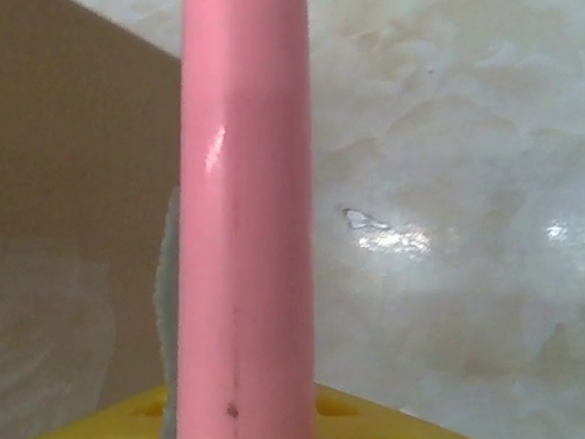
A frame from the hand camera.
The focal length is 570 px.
Along the optical axis, point column 475, row 234 is offset behind the pink cutter at column 244, row 175 by 15.3 centimetres.
Seen from the camera, point column 364, row 26 lies at a depth of 21.7 centimetres.
The picture puts point column 490, row 163 at a depth of 20.3 centimetres.
The range from the camera to point column 428, row 204 is 20.9 centimetres.
The camera sees point column 464, row 277 at a depth of 20.5 centimetres.
Seen from the camera, point column 415, row 19 lies at a depth of 21.1 centimetres.
The distance separating the pink cutter at column 244, row 175 and point column 415, row 19 is roughly 18.2 centimetres.
The picture puts point column 410, row 293 at a depth of 21.0 centimetres.
